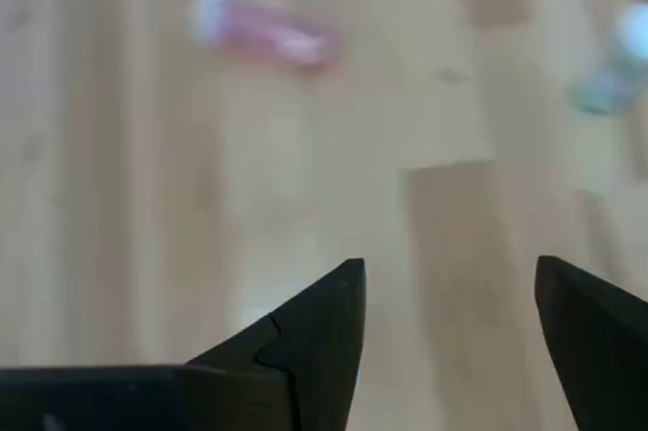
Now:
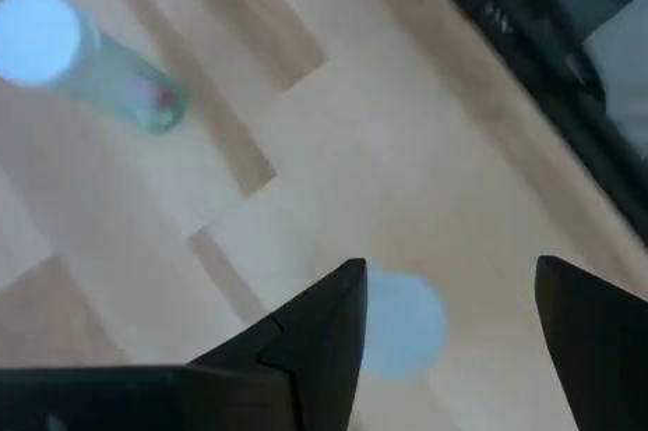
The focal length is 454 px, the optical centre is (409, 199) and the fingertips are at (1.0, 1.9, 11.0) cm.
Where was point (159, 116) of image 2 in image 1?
[606, 104]
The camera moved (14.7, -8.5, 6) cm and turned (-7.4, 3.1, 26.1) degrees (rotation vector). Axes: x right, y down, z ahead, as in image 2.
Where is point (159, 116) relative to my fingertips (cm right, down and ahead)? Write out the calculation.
Match in image 1: (606, 104)
Lens distortion: small
With the camera's turn undone = (606, 104) rotated by (7.4, -3.1, -26.1) degrees = (510, -30)
Shift in x = 510 − 159 = 351 px
Pixels from centre = 510 − 409 = 101 px
Depth = (focal length × move right − pixels from centre × move ahead) ÷ shift = (454 × 14.7 − 101 × 6) ÷ 351 = (6673.8 − 606) ÷ 351 = 6067.8 ÷ 351 = 17.3 cm
Right of the camera = (x − centre x) × depth ÷ focal length = (159 − 409) × 17.3 ÷ 454 = -9.5 cm
Down from the camera = (y − centre y) × depth ÷ focal length = (116 − 199) × 17.3 ÷ 454 = -3.2 cm
Offset = (right, down, depth) − fingertips = (-9.5, -3.2, 17.3) − (1.0, 1.9, 11.0) = (-10.5, -5.1, 6.3) cm
Between the fingers? no
